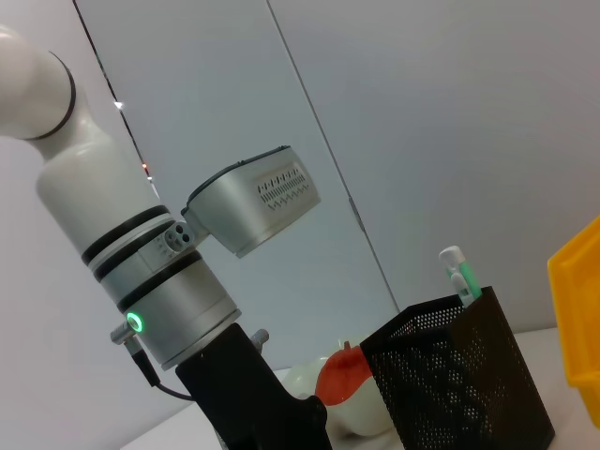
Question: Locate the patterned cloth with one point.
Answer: Not in view.

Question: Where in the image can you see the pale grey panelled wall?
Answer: (451, 112)

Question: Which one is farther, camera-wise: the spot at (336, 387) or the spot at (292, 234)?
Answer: spot at (292, 234)

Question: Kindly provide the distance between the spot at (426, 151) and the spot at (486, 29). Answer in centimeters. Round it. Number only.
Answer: 14

